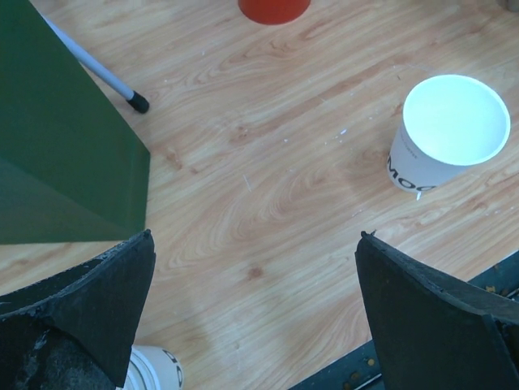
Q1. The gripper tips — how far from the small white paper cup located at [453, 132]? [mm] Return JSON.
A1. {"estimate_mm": 239}

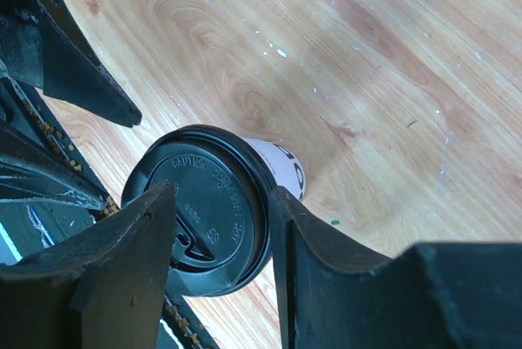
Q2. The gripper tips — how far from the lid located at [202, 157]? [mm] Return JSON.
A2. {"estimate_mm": 33}

